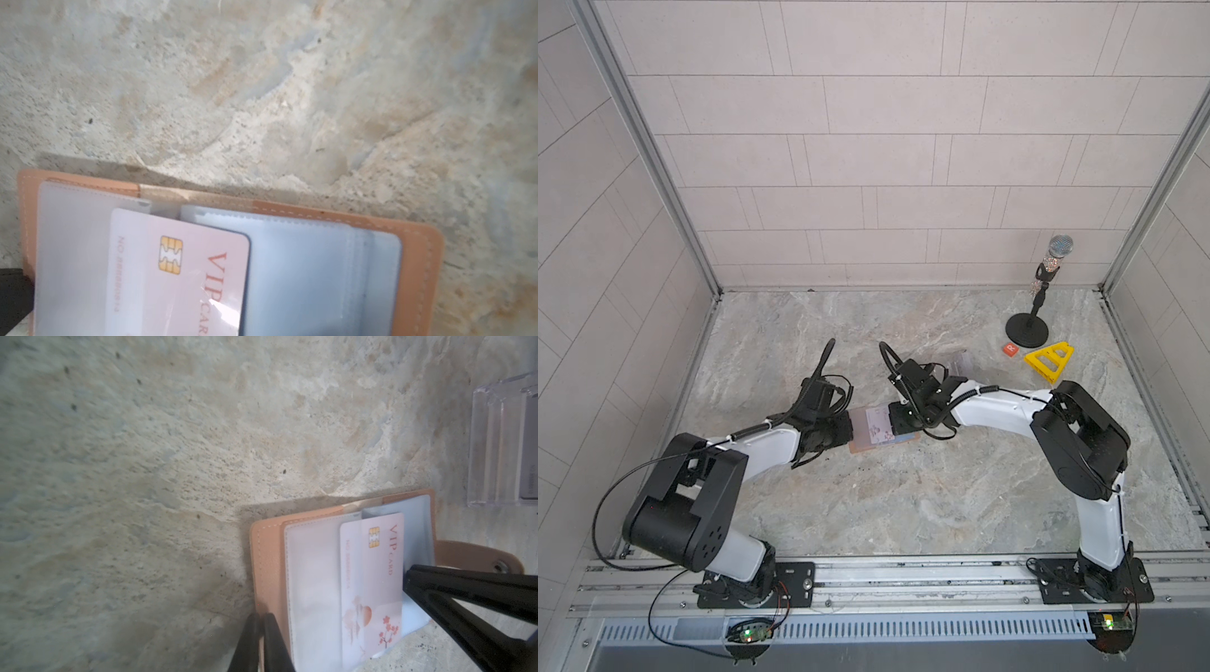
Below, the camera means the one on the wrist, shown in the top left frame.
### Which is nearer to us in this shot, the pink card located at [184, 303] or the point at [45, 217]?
The pink card located at [184, 303]

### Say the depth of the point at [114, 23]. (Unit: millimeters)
About 126 mm

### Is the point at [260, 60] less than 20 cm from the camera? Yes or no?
Yes

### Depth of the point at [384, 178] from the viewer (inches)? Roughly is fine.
About 4 in

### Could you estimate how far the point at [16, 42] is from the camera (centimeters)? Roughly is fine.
About 14 cm

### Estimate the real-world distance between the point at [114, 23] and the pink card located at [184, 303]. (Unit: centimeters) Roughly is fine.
About 11 cm

